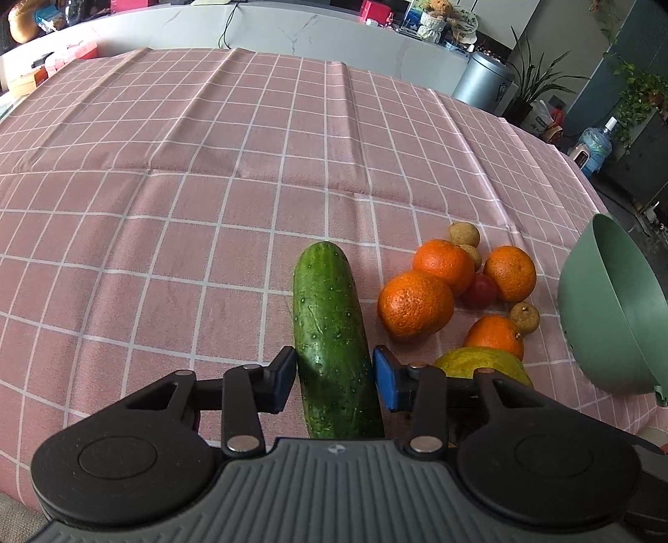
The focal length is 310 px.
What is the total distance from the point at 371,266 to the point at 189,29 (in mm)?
1688

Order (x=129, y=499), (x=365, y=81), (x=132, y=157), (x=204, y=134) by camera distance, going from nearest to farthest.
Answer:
(x=129, y=499), (x=132, y=157), (x=204, y=134), (x=365, y=81)

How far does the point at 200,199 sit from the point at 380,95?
1.062 ft

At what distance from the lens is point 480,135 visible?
417 mm

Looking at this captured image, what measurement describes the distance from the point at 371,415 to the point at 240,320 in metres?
0.10

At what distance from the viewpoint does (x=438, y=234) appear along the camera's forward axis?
0.847 ft

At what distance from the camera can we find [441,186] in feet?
0.98

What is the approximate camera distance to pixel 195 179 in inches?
8.79

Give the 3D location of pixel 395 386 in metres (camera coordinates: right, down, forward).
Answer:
(0.020, 0.036, 0.099)

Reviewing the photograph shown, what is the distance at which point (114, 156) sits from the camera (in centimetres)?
21.6

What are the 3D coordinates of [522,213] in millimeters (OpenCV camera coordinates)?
(228, -80, 326)

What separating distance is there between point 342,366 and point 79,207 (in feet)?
0.77

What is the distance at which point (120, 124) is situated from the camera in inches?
9.55

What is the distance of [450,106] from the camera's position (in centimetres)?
44.9

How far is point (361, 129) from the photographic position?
32.3 cm

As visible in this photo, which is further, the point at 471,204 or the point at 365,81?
the point at 365,81

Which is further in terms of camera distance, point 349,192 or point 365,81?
point 365,81
